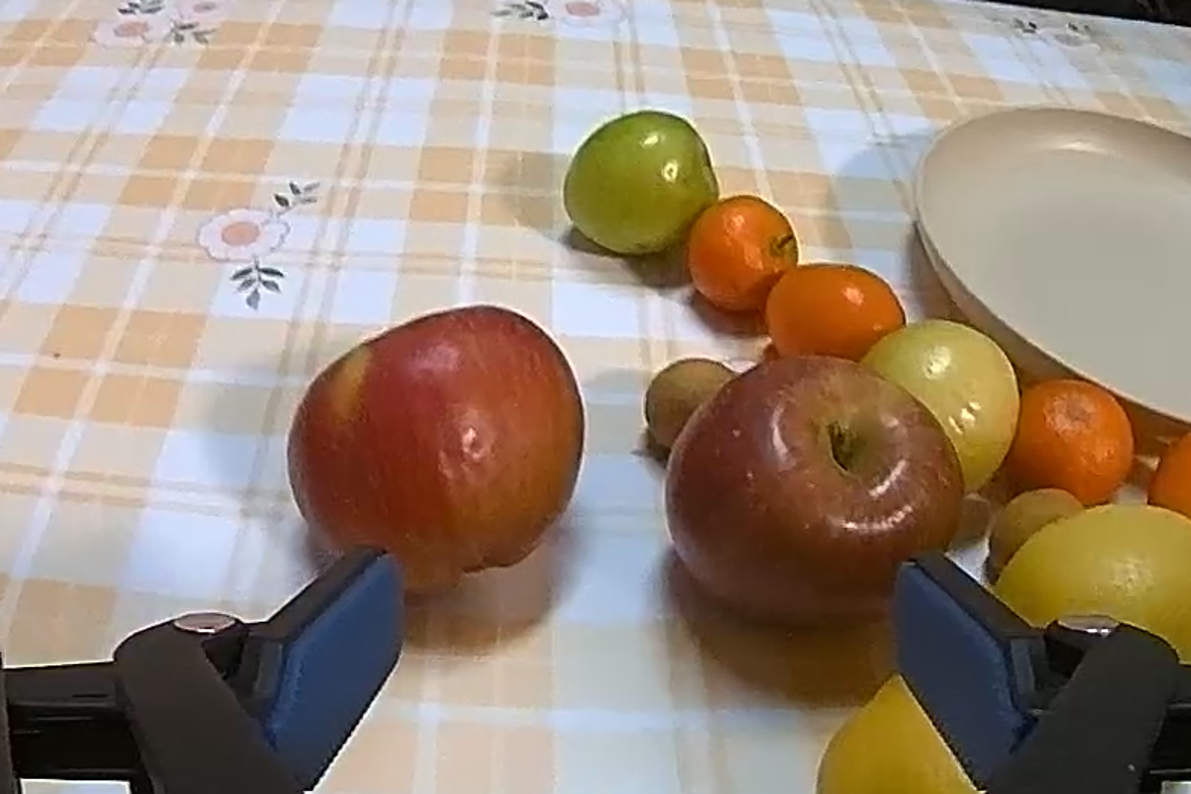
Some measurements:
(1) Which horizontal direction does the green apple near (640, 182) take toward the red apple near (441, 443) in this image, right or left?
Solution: Left.
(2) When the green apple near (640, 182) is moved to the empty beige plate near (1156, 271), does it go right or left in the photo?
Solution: Right.
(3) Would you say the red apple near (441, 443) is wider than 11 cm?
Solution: No.
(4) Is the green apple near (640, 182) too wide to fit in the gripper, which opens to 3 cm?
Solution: Yes.
